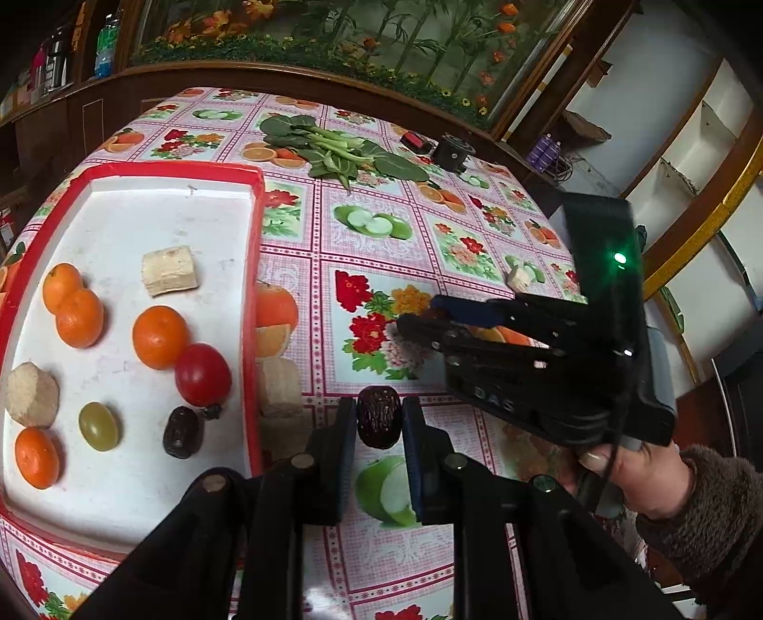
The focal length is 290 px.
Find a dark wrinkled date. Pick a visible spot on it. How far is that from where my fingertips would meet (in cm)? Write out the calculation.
Where the fingertips would meet: at (377, 404), depth ≈ 13.1 cm
Dark wrinkled date: at (380, 412), depth ≈ 11.5 cm
Ahead = object depth - fingertip depth = 11.5 - 13.1 = -1.6 cm
Right of the fingertips ≈ 0.1 cm
Down from the fingertips ≈ -0.1 cm
Total distance = √(ahead² + right² + down²) = √((-1.6)² + 0.1² + (-0.1)²) = 1.6 cm
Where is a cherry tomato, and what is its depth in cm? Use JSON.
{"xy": [202, 373], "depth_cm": 12.5}
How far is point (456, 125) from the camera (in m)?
1.083
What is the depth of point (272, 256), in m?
0.218
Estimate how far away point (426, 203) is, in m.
0.361
